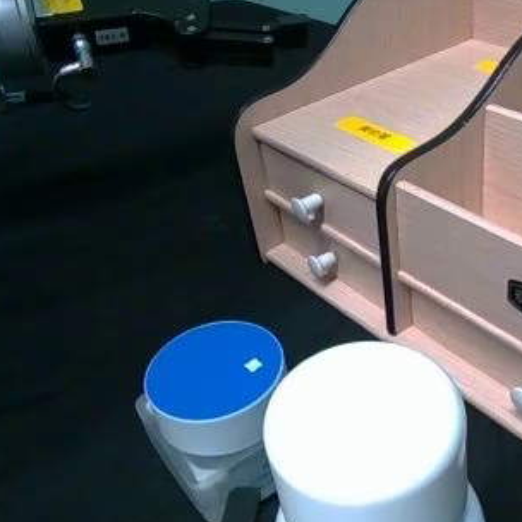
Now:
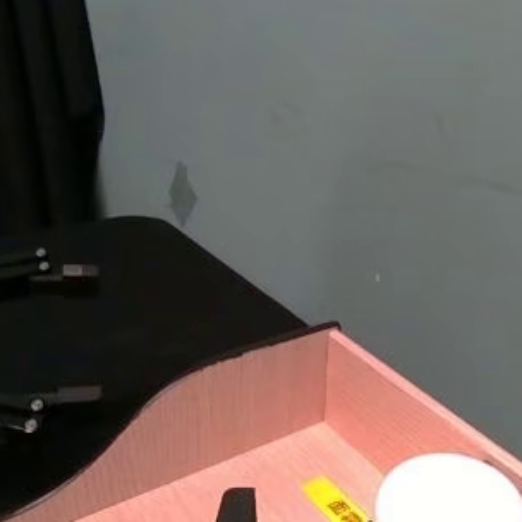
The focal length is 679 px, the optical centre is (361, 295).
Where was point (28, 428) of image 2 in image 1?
[266, 40]
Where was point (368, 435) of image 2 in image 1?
[517, 24]
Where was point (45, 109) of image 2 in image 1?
out of view
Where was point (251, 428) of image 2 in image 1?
[425, 35]
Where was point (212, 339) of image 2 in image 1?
hidden
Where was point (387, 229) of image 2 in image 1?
out of view
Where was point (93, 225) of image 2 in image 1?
hidden
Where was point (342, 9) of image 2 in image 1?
out of view
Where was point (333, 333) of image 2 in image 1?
out of view
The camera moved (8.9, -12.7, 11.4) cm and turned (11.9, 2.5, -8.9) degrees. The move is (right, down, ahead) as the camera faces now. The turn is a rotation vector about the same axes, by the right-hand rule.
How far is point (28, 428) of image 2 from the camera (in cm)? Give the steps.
In image 1: (266, 40)
Lens distortion: small
With the camera's turn undone = (266, 40) rotated by (-11.9, -2.5, 8.9) degrees = (270, 177)
Shift in y = 177 - 428 = -251 px
Pixels from centre = 177 - 295 = -118 px
Depth = (focal length * move down - pixels from centre * move ahead) / shift = (679 * (-12.7) - (-118) * 11.4) / (-251) = (-8623.3 - (-1345.2)) / (-251) = -7278.1 / (-251) = 29.0 cm
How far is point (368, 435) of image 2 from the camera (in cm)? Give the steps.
In image 1: (517, 24)
Lens distortion: small
With the camera's turn undone = (517, 24) rotated by (-11.9, -2.5, 8.9) degrees = (505, 201)
Shift in y = 201 - 435 = -234 px
Pixels from centre = 201 - 295 = -94 px
Depth = (focal length * move down - pixels from centre * move ahead) / shift = (679 * (-12.7) - (-94) * 11.4) / (-234) = (-8623.3 - (-1071.6)) / (-234) = -7551.7 / (-234) = 32.3 cm
